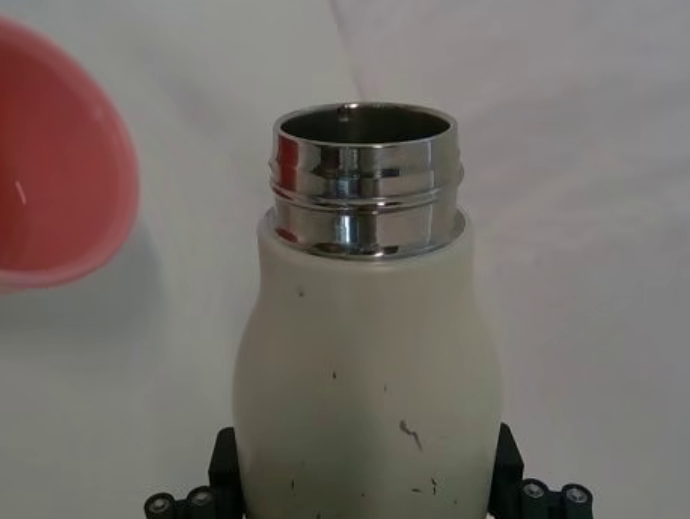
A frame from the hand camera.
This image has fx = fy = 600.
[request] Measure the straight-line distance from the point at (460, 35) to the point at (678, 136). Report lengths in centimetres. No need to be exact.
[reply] 17 centimetres
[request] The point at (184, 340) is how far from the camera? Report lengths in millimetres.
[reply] 273 millimetres
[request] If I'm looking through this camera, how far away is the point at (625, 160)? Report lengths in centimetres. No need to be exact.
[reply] 41 centimetres
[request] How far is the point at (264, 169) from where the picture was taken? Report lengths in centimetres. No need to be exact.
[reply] 36 centimetres
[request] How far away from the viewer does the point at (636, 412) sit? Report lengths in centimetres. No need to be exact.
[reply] 43 centimetres
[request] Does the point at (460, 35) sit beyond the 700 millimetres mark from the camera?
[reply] no
